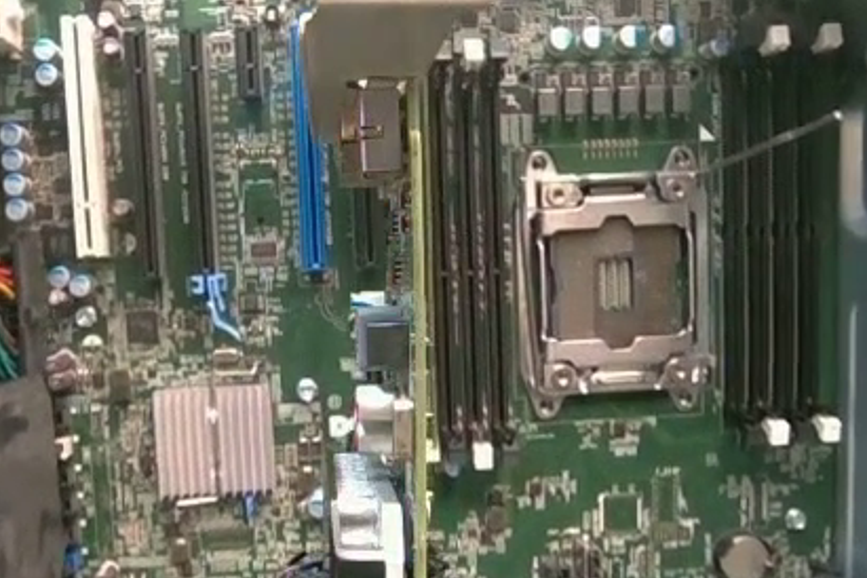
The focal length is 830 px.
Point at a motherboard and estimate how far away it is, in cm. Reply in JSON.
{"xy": [636, 429], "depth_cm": 32.8}
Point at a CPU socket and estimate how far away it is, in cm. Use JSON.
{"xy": [612, 249], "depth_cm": 31.8}
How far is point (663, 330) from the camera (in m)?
0.322
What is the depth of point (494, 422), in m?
0.319
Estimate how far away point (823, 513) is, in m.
0.335
